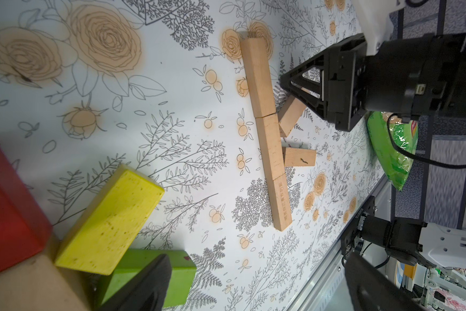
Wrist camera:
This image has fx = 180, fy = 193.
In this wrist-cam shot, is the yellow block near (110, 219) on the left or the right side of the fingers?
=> left
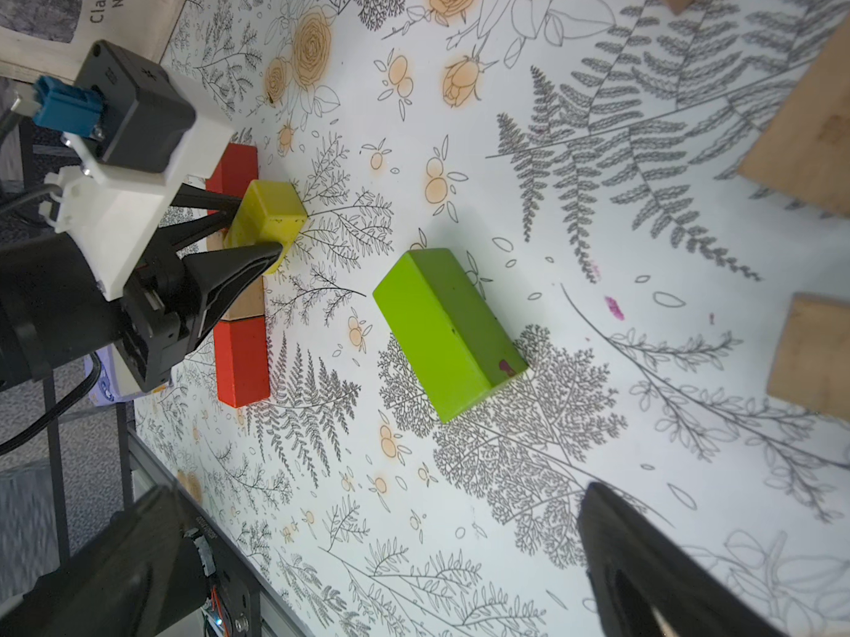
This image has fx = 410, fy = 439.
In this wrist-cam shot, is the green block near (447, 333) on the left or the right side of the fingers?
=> right
